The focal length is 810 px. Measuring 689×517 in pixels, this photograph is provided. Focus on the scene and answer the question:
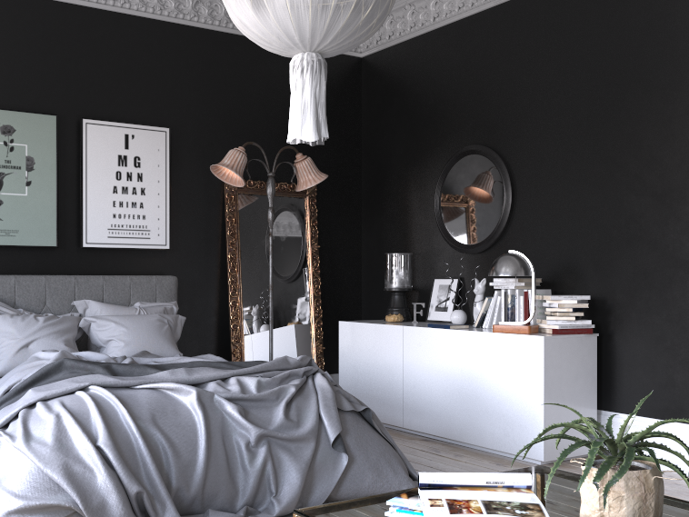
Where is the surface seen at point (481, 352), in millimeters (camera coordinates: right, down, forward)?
(995, 690, 5900)

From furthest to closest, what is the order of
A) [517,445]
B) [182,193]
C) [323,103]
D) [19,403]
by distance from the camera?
1. [182,193]
2. [517,445]
3. [19,403]
4. [323,103]

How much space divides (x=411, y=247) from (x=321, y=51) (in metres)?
4.22

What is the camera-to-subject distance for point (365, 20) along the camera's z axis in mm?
3400

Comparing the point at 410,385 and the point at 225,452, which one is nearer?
the point at 225,452

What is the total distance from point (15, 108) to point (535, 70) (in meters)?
4.09

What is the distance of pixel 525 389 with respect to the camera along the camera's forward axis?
18.2ft

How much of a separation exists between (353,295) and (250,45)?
8.59ft

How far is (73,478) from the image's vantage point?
364 centimetres

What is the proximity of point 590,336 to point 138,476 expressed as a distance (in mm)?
3347

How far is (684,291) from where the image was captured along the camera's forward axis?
5.33 m

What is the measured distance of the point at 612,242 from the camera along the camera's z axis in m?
5.79

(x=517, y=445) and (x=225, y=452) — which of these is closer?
(x=225, y=452)

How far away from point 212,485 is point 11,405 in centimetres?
114

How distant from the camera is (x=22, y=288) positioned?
241 inches

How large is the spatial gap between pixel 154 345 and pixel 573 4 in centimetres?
404

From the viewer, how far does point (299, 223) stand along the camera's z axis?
773 centimetres

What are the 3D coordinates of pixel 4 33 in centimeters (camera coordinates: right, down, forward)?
(-266, -176, 626)

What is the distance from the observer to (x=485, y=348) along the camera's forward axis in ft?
19.2

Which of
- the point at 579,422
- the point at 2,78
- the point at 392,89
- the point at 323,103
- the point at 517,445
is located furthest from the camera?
the point at 392,89

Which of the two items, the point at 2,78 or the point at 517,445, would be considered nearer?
the point at 517,445

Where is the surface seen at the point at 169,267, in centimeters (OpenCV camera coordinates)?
(-153, 8, 701)

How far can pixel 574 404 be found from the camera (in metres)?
5.60
